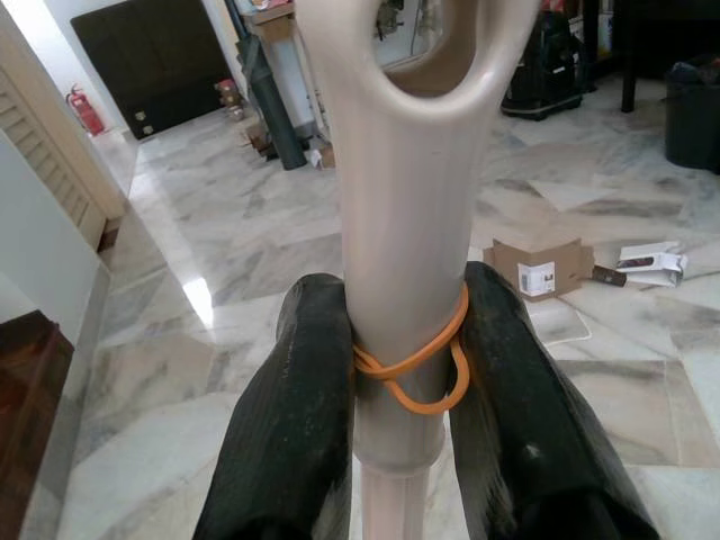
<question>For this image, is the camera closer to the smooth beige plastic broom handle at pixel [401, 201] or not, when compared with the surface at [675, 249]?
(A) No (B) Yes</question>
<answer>(B)</answer>
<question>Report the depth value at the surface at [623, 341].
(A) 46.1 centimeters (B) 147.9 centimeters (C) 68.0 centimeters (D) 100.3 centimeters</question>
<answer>(D)</answer>
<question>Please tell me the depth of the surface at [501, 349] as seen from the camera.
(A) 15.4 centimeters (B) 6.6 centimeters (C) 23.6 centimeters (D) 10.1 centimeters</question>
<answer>(B)</answer>
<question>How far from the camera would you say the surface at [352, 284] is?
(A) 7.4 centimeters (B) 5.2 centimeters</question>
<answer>(A)</answer>
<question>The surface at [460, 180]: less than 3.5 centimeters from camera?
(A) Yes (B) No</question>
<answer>(B)</answer>
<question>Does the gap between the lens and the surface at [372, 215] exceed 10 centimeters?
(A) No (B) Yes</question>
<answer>(A)</answer>
